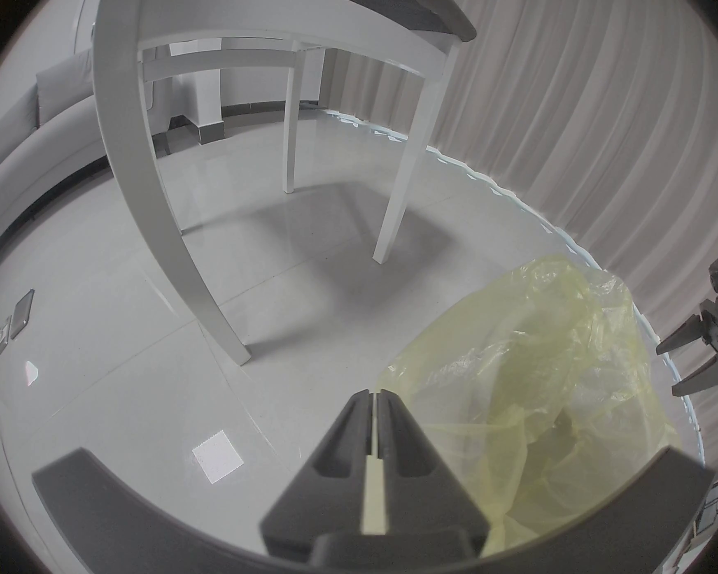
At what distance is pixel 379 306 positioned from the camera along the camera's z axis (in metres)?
0.40

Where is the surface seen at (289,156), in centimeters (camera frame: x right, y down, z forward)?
(-19.0, -35.0, 50.4)

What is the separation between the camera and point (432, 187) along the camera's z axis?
2.718 feet

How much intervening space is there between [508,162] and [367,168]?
84.6cm

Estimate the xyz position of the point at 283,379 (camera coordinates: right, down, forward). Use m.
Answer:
(-0.111, 0.134, 0.289)

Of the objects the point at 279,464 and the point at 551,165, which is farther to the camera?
the point at 551,165

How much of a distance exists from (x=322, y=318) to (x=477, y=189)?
1070 millimetres

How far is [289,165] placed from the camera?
1.721 ft

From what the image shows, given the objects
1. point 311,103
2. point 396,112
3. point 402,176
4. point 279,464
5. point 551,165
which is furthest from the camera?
point 311,103

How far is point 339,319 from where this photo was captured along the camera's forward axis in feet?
1.21

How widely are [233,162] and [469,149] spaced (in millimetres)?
1312

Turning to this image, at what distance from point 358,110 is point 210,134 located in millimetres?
1193

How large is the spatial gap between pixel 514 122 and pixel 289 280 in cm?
141.6

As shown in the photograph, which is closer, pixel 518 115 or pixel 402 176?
pixel 402 176

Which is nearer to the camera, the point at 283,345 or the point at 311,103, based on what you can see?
the point at 283,345

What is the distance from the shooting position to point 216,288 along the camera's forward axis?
0.36 m

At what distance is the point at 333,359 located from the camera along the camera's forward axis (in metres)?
0.32

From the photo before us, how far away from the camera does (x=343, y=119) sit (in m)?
1.55

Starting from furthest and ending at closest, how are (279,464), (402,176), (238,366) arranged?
1. (402,176)
2. (238,366)
3. (279,464)

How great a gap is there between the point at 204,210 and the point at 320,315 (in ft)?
1.50

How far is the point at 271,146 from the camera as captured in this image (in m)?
0.84

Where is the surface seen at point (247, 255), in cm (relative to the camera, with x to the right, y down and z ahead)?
(-23.6, -6.5, 41.8)

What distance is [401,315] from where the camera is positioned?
1.293 feet
